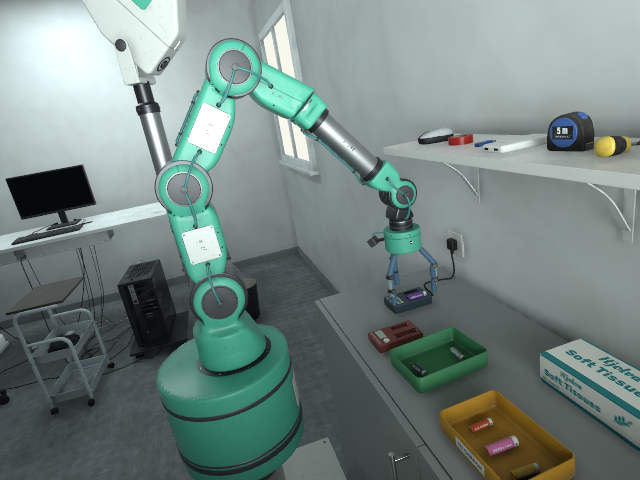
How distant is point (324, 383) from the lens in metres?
2.362

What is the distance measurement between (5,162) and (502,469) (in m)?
4.296

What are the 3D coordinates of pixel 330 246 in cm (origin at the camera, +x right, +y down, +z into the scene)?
(8.0, 5.0, 319.7)

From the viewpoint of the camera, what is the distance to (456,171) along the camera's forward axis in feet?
4.071

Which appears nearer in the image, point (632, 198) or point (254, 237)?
point (632, 198)

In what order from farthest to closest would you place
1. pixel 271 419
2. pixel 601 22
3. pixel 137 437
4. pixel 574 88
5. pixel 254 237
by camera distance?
1. pixel 254 237
2. pixel 137 437
3. pixel 271 419
4. pixel 574 88
5. pixel 601 22

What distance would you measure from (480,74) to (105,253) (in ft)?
12.604

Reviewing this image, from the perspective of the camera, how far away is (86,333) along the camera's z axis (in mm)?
2630

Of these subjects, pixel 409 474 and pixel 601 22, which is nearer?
pixel 601 22

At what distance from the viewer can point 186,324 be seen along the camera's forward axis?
3197mm

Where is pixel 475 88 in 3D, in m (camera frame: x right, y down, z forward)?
(0.440, -0.428, 1.179)

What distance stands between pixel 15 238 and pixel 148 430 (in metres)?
1.938

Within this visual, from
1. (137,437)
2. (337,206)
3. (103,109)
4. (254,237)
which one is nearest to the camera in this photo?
(137,437)

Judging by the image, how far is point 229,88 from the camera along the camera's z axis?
2.874 ft

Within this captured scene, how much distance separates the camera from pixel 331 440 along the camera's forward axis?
195.5 centimetres

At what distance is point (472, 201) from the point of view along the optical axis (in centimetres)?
132.2

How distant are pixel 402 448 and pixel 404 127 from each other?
1.154m

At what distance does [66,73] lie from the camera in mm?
3554

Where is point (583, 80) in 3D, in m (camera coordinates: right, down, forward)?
(0.542, -0.328, 0.857)

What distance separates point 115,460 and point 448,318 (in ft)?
6.004

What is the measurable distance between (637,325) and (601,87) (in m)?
0.496

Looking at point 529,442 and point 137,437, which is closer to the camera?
point 529,442

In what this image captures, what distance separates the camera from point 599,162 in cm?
64.6
